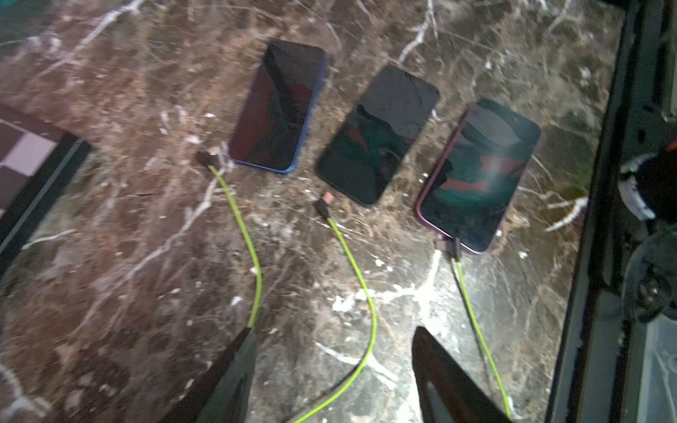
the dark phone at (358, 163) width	7 centimetres
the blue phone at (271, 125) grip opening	7 centimetres
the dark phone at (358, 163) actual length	15 centimetres
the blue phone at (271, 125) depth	25 centimetres
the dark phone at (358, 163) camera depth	23 centimetres
